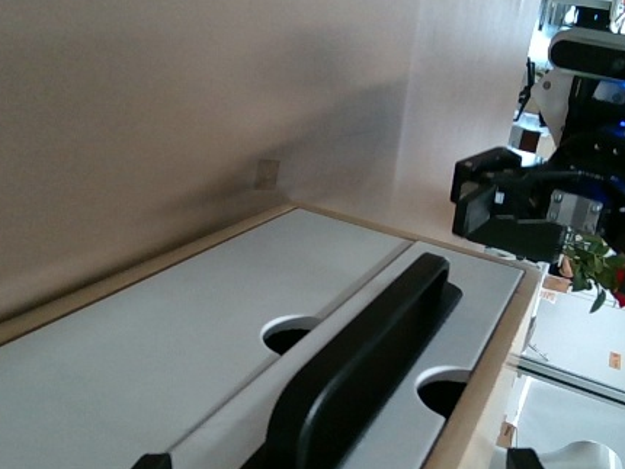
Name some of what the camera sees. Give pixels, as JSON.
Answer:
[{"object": "handle", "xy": [346, 395]}]

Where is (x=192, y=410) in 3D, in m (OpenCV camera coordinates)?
(-0.047, 0.070, 0.227)

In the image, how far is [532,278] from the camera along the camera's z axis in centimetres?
34.9

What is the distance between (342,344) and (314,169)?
11.79 inches

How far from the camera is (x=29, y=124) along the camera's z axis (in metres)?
0.254

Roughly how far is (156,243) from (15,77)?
127 mm

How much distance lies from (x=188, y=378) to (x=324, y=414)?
0.069m

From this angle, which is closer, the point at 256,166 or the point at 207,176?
the point at 207,176

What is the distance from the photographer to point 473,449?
224 mm

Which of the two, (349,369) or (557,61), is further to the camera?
(557,61)

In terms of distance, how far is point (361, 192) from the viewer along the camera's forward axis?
2.003ft

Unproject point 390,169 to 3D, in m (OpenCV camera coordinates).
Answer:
(0.094, -0.078, 0.670)

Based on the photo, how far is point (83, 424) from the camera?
0.216 metres

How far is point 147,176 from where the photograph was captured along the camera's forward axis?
32.4 cm

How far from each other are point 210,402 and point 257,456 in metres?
0.044

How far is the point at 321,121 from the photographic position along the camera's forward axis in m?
0.484

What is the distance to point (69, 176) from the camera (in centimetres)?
27.9

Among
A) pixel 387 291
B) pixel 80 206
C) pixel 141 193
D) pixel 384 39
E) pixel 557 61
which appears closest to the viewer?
pixel 387 291
